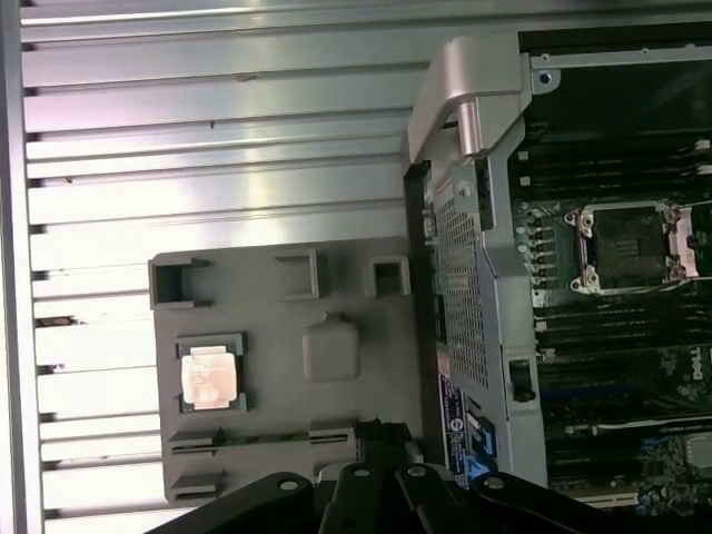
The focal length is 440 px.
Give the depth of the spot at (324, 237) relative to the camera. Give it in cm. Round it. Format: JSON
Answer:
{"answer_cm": 38}
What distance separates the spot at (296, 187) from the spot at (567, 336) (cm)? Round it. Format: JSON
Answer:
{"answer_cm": 26}
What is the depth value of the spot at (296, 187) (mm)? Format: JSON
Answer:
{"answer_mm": 379}
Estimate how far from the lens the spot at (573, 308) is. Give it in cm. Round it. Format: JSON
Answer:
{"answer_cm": 36}
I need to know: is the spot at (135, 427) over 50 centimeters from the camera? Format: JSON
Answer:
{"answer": false}
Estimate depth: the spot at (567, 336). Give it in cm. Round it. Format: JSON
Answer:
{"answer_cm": 36}
